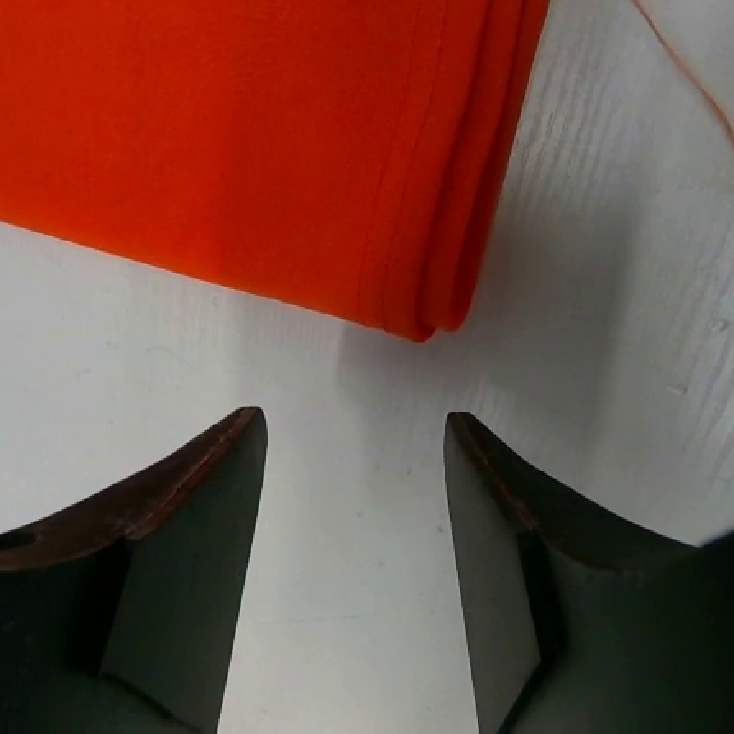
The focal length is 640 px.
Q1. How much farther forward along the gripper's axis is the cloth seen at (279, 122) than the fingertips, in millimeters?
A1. about 57 millimeters

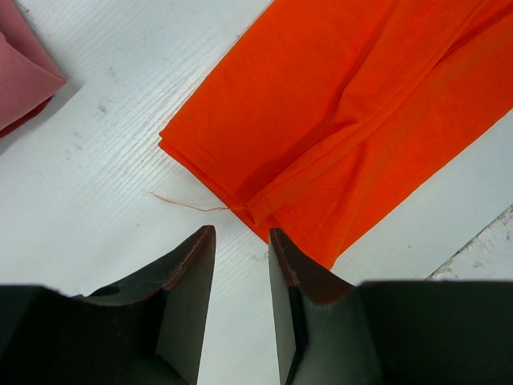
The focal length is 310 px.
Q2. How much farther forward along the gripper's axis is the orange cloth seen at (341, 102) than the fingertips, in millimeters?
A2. about 144 millimeters

